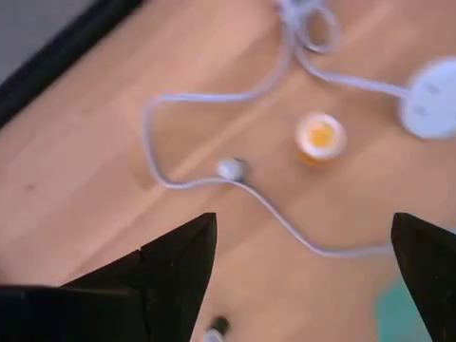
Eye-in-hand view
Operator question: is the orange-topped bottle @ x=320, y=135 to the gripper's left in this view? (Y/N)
N.
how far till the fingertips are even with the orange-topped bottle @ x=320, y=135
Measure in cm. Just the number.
8.7
